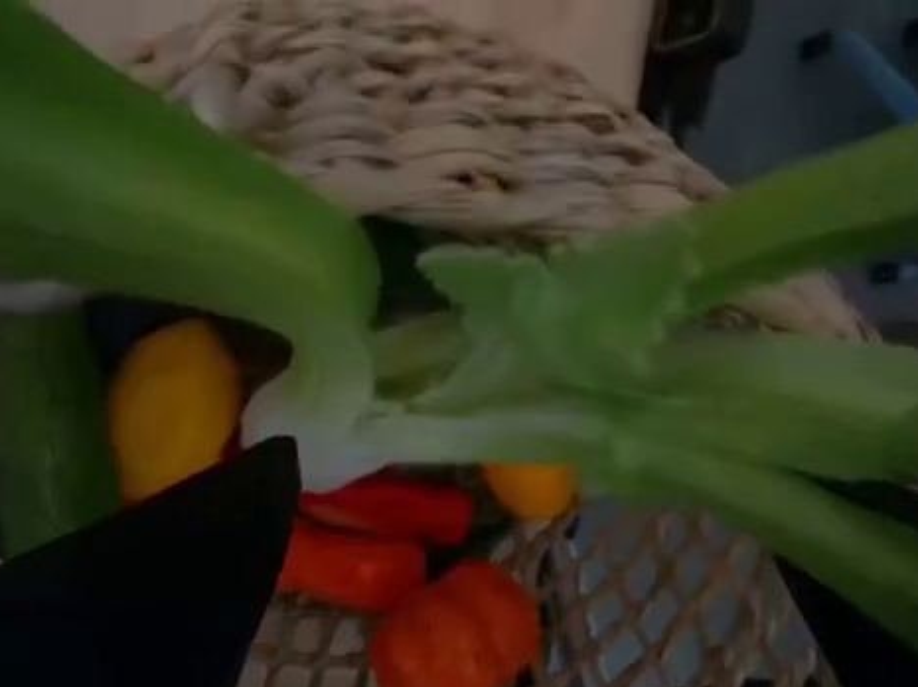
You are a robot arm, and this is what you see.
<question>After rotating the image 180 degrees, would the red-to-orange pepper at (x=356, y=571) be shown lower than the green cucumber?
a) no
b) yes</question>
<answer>a</answer>
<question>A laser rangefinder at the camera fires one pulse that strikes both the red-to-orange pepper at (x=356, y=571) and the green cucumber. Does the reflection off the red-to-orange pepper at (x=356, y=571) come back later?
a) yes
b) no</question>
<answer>a</answer>
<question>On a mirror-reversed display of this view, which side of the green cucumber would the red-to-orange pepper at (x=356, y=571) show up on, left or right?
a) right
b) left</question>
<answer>b</answer>
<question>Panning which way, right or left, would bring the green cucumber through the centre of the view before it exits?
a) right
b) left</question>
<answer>b</answer>
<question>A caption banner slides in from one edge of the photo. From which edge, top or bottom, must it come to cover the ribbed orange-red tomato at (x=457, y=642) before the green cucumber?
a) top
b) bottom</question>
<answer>b</answer>
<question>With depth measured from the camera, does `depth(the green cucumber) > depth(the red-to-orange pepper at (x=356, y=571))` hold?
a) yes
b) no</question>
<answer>b</answer>
